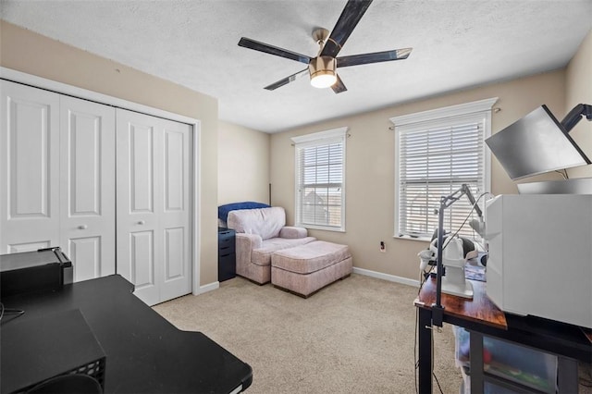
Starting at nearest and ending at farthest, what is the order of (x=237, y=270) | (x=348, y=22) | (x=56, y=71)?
(x=348, y=22)
(x=56, y=71)
(x=237, y=270)

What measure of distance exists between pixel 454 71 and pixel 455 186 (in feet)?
4.32

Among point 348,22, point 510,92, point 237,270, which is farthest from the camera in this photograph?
point 237,270

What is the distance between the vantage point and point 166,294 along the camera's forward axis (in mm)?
2865

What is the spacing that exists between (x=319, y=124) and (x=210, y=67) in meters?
2.26

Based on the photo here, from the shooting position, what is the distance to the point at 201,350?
2.37ft

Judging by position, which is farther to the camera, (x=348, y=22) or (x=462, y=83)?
(x=462, y=83)

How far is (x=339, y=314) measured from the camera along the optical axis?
2.60 meters

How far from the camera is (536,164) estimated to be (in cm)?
172

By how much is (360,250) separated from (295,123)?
93.8 inches

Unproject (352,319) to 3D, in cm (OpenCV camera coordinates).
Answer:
(56, 121, 250)

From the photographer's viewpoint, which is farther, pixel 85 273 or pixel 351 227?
pixel 351 227

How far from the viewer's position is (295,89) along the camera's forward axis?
9.98 feet

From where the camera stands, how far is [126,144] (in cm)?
255

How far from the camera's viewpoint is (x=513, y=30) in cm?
196

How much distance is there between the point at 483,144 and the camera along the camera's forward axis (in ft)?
9.66

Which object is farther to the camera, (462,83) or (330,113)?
(330,113)

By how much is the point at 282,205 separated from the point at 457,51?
3.50m

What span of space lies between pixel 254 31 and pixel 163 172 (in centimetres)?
176

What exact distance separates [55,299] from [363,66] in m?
2.80

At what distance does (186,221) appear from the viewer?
10.0 feet

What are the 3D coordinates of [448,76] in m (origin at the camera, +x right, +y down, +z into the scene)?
(1.62, -1.29, 2.71)

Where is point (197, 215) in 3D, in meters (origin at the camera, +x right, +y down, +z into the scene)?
(-1.20, 0.22, 3.09)
